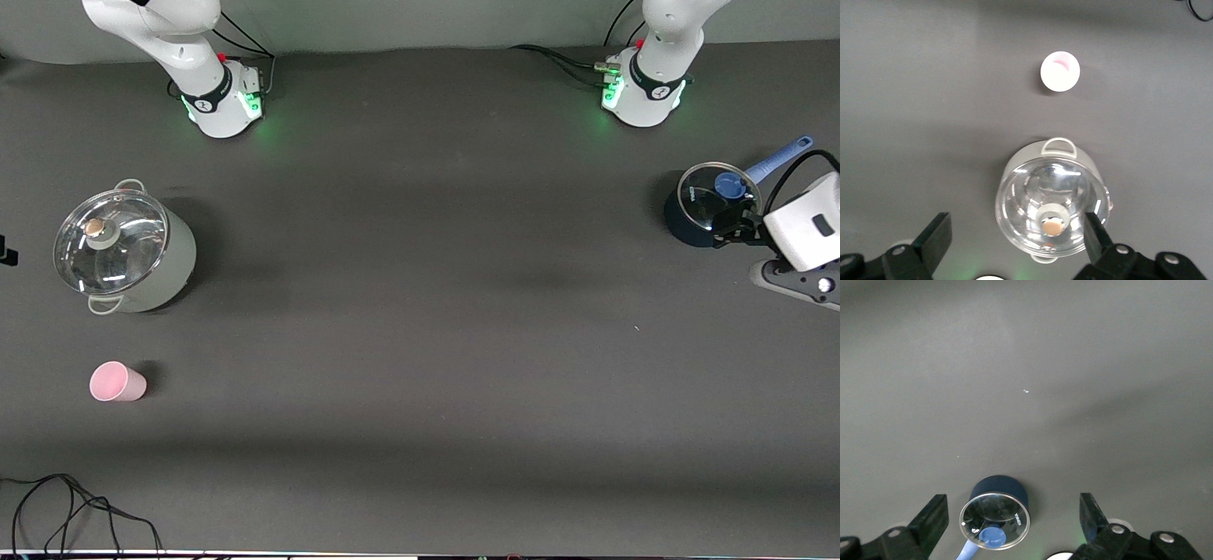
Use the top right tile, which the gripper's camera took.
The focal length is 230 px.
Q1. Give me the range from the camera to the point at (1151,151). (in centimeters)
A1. 57.1 cm

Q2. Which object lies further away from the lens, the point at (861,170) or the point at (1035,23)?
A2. the point at (861,170)

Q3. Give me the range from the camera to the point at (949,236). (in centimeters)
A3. 15.0 cm

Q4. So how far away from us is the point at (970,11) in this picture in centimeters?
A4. 50.7 cm

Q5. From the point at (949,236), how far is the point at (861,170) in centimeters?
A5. 63.0 cm

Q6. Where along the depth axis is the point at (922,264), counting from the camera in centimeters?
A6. 9.3 cm

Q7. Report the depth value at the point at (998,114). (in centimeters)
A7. 56.5 cm

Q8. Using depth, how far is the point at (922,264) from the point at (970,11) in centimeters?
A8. 54.6 cm

